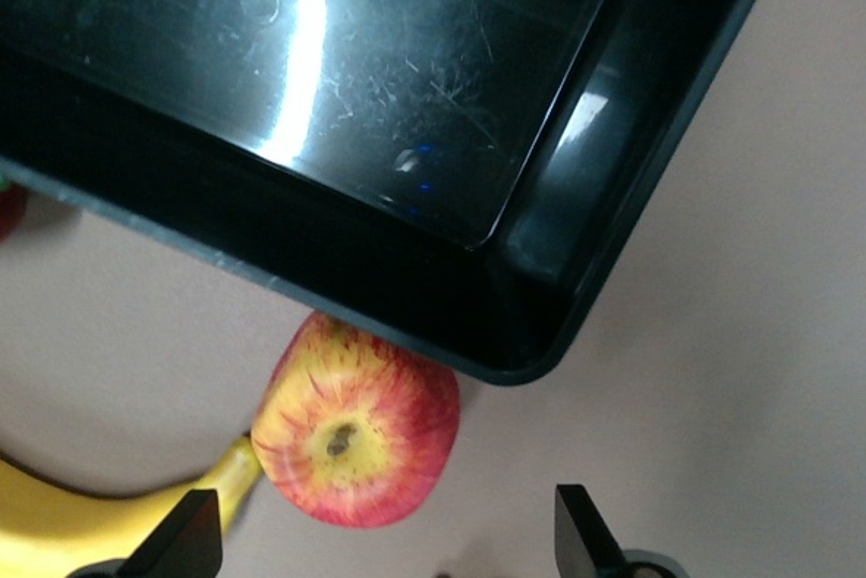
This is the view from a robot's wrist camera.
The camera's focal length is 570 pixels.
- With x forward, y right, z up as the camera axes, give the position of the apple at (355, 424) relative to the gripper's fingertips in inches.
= (0.4, -0.5, 0.8)
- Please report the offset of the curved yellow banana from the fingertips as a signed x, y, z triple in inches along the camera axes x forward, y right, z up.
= (2.3, -5.8, -1.4)
